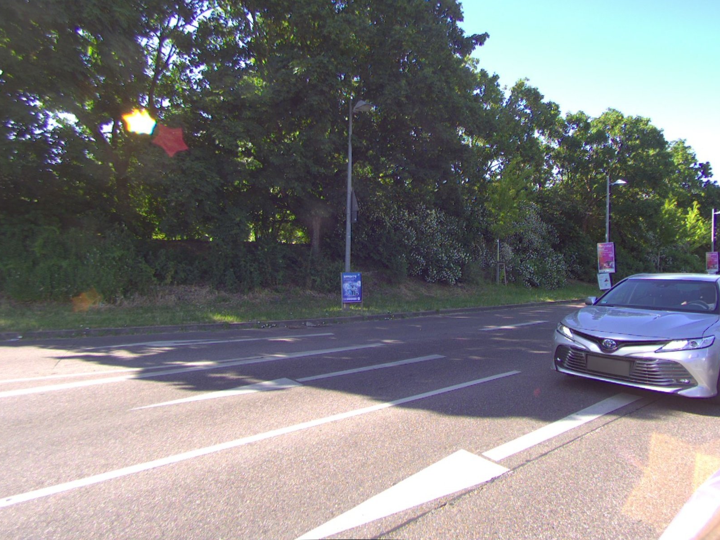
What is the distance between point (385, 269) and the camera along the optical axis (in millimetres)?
19463

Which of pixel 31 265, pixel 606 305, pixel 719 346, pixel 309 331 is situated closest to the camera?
pixel 719 346

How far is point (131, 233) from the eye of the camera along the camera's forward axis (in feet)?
53.2

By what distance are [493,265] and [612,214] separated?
11.3 meters

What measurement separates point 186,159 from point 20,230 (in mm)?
5758

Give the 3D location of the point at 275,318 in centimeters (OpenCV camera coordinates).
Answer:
(-222, 123, 1165)

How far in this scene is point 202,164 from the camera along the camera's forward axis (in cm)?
1180

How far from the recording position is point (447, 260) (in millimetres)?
20061

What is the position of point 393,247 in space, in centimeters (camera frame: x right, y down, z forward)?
(147, -95, 1956)

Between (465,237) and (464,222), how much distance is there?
1.72 m

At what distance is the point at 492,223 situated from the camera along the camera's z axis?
2516 centimetres

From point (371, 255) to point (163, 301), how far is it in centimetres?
968

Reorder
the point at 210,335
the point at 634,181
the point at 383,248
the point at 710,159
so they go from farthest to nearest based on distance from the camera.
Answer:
the point at 710,159, the point at 634,181, the point at 383,248, the point at 210,335

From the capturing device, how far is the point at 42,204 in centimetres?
1434

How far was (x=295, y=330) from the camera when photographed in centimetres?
1038

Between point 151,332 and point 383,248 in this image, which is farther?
point 383,248

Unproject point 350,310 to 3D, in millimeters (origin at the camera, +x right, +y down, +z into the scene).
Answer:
(-293, 1166, 13427)

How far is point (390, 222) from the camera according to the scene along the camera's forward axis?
65.7 feet

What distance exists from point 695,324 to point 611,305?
129 centimetres

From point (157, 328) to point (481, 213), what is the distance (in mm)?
20288

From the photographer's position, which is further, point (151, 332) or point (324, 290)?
point (324, 290)

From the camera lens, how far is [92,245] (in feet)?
45.8

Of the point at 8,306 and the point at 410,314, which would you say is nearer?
the point at 8,306
